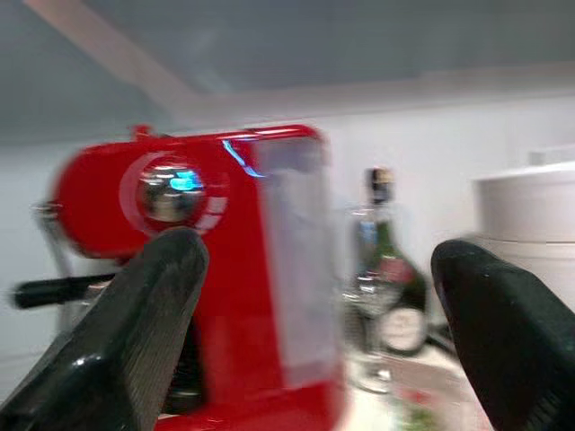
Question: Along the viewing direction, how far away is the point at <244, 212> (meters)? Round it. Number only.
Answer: 0.31

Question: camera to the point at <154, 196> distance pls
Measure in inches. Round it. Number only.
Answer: 11

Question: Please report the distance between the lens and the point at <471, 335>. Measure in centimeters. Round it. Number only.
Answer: 8

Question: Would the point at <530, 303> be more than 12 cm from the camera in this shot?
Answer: No.

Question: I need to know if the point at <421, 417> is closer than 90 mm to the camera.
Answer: No.

